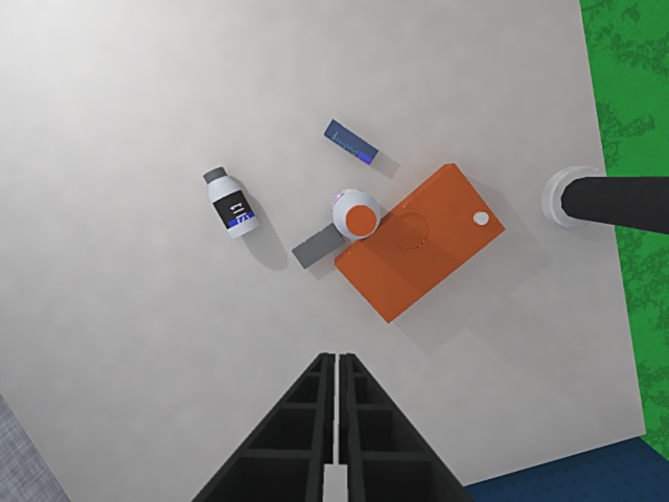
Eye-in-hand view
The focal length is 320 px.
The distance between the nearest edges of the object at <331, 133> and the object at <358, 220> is 38 millimetres.
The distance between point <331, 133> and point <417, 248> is 197 millimetres.
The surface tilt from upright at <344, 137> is 89 degrees.
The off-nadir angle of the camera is 12 degrees.
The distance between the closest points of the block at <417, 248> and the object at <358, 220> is 17 millimetres.
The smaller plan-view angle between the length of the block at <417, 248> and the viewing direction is 52 degrees.
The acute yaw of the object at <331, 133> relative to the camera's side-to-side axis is 32 degrees.
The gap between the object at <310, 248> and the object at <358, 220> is 8 millimetres.
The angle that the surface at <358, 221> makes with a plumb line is 90 degrees.
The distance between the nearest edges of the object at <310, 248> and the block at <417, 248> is 11 millimetres.
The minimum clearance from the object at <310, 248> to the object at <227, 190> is 59 millimetres.
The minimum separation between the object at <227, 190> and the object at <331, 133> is 138 millimetres.
